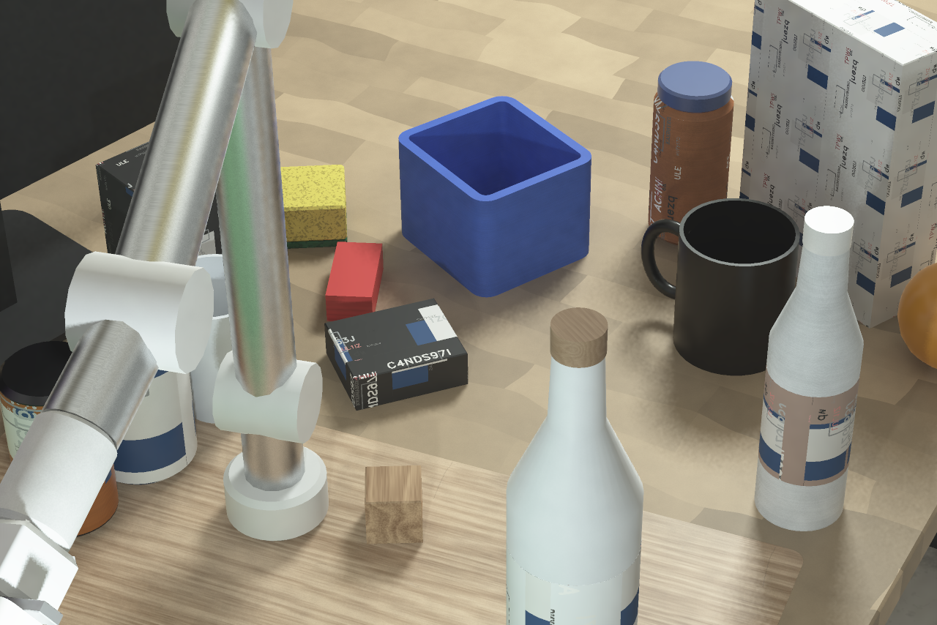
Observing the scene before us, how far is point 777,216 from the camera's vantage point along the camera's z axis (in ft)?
5.139

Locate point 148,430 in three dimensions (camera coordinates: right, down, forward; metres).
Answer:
(-0.215, 0.079, 1.443)

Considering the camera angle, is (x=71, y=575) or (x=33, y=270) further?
(x=33, y=270)

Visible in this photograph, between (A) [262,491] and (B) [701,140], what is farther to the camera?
(B) [701,140]

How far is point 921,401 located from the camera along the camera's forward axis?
1541 millimetres

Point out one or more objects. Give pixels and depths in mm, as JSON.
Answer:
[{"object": "mug", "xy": [725, 293], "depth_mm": 1525}, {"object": "bottle", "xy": [811, 384], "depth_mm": 1358}]

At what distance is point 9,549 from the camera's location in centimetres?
96.7

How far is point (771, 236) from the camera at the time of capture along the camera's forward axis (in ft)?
5.185

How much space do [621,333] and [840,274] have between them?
307mm

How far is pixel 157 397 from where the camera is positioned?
4.694ft

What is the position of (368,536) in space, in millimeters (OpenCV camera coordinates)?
(-66, 149, 1421)

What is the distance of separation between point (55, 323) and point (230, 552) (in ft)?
0.940

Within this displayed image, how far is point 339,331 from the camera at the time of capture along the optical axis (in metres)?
1.567

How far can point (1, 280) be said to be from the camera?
161.0 centimetres

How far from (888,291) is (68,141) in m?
0.630

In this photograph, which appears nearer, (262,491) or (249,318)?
(249,318)

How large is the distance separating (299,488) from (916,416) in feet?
1.462

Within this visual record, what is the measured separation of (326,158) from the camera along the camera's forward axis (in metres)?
1.809
